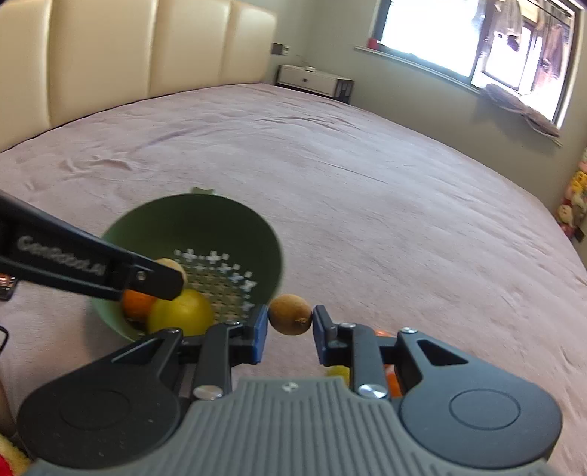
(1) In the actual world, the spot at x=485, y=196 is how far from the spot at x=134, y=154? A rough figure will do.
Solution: 108 centimeters
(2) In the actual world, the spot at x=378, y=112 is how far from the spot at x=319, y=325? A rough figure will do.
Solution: 234 centimeters
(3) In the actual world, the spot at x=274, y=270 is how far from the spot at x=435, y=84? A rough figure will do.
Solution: 224 centimeters
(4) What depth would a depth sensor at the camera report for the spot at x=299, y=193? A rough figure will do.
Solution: 55 centimeters.
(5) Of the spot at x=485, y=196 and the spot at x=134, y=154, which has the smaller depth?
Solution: The spot at x=134, y=154 is closest.
